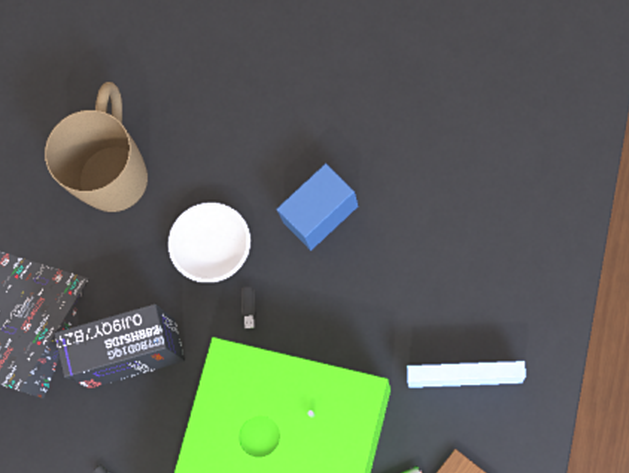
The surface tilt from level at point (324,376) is 0°.
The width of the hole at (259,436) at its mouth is 1.4 inches.
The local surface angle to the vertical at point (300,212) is 90°.
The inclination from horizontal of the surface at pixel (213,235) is 2°.
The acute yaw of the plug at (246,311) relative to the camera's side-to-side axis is 86°.
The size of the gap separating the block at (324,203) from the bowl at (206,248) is 1.3 inches.
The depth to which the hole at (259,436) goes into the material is 0.2 inches.
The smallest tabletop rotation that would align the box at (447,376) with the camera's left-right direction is 1°.
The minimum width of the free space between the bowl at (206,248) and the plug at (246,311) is 0.7 inches.
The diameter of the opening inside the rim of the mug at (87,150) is 3.0 inches.
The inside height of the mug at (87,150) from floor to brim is 3.0 inches.
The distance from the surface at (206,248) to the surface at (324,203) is 5.0 inches.
